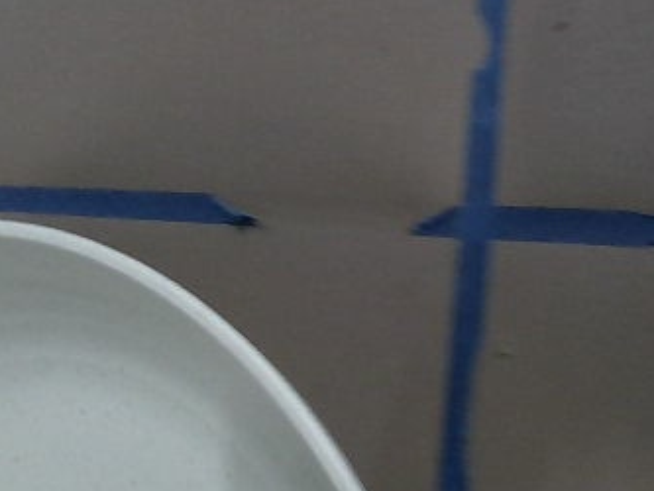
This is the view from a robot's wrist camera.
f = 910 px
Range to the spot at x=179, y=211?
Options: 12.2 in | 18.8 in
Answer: 12.2 in
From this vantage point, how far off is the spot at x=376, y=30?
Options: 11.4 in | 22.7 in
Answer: 11.4 in
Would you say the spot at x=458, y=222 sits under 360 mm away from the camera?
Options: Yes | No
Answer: Yes
